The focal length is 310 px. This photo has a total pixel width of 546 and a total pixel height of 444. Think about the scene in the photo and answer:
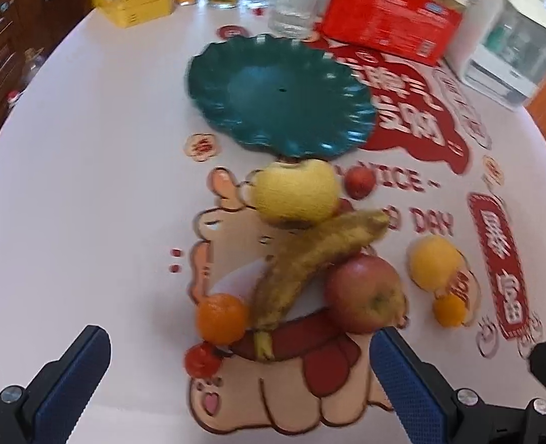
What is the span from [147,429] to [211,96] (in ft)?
1.133

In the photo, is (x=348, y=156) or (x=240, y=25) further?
(x=240, y=25)

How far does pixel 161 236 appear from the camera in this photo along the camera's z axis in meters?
0.264

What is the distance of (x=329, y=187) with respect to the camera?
0.821ft

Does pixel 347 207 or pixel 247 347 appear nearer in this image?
pixel 247 347

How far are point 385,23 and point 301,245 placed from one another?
0.471 m

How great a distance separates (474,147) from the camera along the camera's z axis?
448 mm

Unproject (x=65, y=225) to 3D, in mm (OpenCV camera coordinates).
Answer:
(-195, 1, 248)

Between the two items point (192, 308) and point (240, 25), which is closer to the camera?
point (192, 308)

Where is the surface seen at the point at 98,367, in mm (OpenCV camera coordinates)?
(-61, 51, 88)

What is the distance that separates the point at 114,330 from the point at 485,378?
1.283 feet

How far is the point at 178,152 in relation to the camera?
0.310 meters

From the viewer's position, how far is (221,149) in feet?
1.058

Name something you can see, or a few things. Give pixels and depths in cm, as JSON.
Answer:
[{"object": "mandarin", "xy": [222, 318], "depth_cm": 21.1}, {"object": "yellow pear", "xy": [297, 192], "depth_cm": 24.2}, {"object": "spotted banana", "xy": [314, 263], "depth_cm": 23.8}, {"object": "dark green scalloped plate", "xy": [279, 96], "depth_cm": 37.2}]

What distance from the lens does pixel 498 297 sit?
0.317m

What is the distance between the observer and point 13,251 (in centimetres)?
22.3

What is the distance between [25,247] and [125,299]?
122 millimetres

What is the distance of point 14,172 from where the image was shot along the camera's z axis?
10.22 inches
